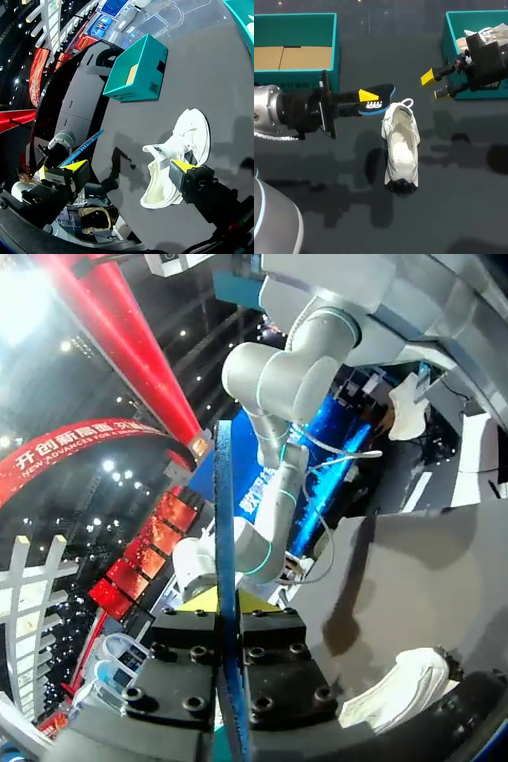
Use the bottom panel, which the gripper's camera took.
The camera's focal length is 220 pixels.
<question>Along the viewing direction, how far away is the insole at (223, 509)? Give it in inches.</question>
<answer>Approx. 3.9 inches.</answer>
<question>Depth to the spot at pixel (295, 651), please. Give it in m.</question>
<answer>Approx. 0.070 metres.</answer>
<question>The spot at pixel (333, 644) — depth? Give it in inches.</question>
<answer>Approx. 18.7 inches.</answer>
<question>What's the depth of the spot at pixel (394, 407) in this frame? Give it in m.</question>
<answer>Approx. 1.572 metres.</answer>
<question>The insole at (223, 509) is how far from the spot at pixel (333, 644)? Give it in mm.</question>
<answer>Approx. 561 millimetres.</answer>
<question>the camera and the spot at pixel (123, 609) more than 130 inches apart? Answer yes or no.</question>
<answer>Yes.</answer>
